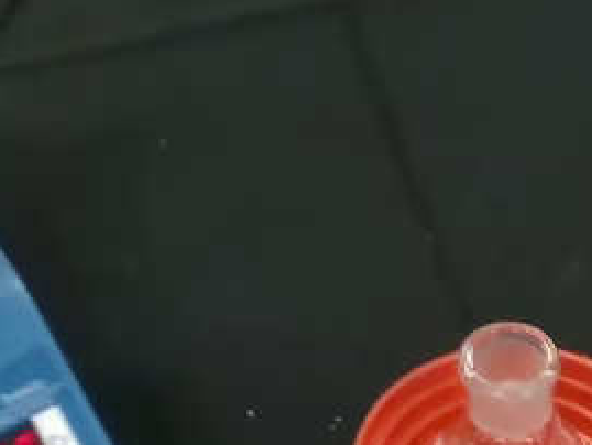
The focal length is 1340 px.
The spot at pixel column 342, row 67 is less than 140 cm from camera, true? Reply YES or NO. -> YES
The spot at pixel column 287, row 115 is less than 30 cm from camera, true? Reply YES or NO. -> NO
The spot at pixel column 428, row 296 is less than 30 cm from camera, true? Reply YES or NO. -> NO
The spot at pixel column 410, row 166 is less than 20 cm from camera, true? Reply YES or NO. -> NO
The spot at pixel column 36, row 29 is less than 80 cm from camera, true? Reply YES or NO. -> YES
